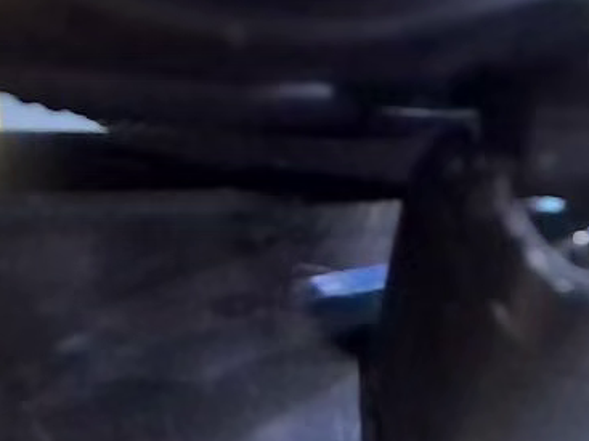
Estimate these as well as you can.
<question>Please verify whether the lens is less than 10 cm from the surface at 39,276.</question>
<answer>yes</answer>
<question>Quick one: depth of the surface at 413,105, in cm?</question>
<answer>6 cm</answer>
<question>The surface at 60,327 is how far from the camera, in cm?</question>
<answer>7 cm</answer>
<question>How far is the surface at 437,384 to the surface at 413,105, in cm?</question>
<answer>3 cm</answer>
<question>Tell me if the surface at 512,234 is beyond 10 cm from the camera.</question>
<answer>no</answer>
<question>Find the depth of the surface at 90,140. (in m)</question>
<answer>0.08 m</answer>
